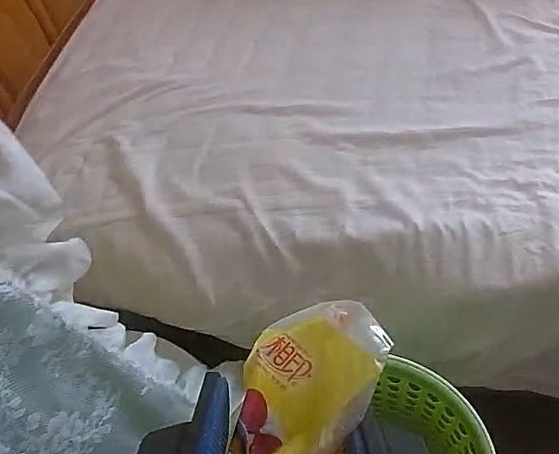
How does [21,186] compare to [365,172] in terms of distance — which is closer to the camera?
[21,186]

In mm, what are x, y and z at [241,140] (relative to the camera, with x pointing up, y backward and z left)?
(114, -679, 50)

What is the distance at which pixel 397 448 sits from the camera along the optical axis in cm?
9.1

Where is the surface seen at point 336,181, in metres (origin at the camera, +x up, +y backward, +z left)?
(0.053, -0.607, -0.067)

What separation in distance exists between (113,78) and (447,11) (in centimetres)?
55.6

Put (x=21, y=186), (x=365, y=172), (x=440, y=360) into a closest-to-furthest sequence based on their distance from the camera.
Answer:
(x=21, y=186) < (x=440, y=360) < (x=365, y=172)

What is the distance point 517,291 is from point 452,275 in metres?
0.071

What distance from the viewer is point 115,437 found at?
0.431 meters

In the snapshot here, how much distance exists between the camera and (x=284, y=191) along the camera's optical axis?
0.615m

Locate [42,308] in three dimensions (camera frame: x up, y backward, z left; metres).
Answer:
(-0.061, -0.368, 0.182)

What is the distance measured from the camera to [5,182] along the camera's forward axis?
322mm

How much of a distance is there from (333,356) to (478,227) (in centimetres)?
46.6

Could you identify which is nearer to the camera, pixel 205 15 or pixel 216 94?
pixel 216 94

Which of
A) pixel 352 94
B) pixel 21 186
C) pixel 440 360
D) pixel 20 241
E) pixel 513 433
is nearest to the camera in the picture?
pixel 21 186

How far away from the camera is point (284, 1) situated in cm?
84.5

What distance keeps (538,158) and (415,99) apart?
0.181 meters

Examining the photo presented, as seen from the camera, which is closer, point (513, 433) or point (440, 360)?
point (440, 360)

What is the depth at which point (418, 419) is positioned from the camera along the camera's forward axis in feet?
1.735

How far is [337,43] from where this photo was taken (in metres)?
0.751

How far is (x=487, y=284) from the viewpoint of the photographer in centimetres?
50.1

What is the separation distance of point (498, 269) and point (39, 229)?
0.432m

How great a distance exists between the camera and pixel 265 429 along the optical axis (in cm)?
10.4

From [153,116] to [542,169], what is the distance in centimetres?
53.8
